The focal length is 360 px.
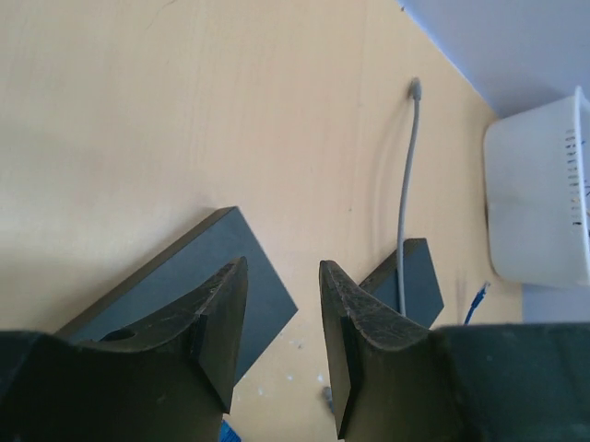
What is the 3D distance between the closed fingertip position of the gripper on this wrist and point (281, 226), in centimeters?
16.1

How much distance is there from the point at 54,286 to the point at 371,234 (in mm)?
296

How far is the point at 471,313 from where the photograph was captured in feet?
1.717

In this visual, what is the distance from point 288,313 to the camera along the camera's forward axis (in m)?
0.280

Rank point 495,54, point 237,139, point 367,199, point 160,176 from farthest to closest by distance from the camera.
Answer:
point 495,54 > point 367,199 > point 237,139 > point 160,176

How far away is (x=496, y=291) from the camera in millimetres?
650

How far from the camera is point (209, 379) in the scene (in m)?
0.086

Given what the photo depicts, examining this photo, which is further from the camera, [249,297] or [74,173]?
[249,297]

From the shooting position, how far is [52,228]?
19.6 cm

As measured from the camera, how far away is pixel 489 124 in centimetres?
67.7

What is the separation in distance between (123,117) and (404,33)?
40.3 cm

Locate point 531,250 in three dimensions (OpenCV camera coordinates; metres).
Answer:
(0.376, 0.038, 0.574)

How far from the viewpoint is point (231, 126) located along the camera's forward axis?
28.0 centimetres

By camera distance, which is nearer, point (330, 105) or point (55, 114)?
point (55, 114)

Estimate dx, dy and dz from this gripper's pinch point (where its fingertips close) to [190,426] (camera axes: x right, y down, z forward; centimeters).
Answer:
(-1.7, 2.7, -7.3)

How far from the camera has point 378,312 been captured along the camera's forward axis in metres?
0.088

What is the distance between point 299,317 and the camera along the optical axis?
1.041 ft

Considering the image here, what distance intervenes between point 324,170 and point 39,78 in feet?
0.756

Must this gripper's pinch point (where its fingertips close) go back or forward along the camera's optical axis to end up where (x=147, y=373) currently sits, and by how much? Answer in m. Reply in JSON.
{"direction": "back", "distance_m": 0.097}

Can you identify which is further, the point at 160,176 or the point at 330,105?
the point at 330,105

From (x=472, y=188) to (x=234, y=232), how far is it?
48.9 cm

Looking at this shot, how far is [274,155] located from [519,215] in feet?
1.560

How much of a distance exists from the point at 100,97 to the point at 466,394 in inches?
9.73

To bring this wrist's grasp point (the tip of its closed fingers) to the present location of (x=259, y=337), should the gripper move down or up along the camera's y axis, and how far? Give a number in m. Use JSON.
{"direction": "down", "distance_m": 0.064}

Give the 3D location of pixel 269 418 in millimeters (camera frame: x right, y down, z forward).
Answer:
(-22, 155, 289)

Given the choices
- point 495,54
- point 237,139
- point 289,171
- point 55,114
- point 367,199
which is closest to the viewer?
point 55,114

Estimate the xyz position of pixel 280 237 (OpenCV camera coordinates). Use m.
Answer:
(-0.014, 0.009, 0.308)
